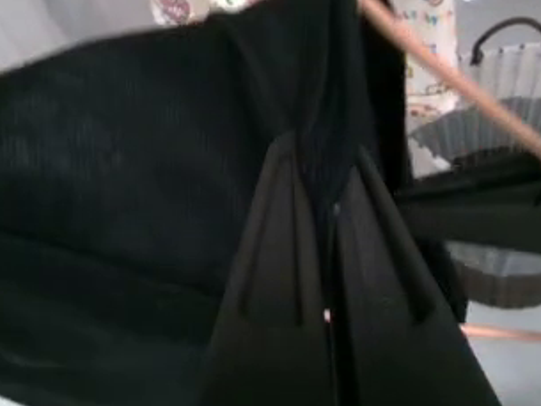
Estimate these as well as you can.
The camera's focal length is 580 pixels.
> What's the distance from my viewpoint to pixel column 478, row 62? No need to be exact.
105 cm
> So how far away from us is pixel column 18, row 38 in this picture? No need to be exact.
139 cm
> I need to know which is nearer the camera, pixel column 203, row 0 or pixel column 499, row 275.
pixel column 203, row 0
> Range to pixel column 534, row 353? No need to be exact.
116 cm
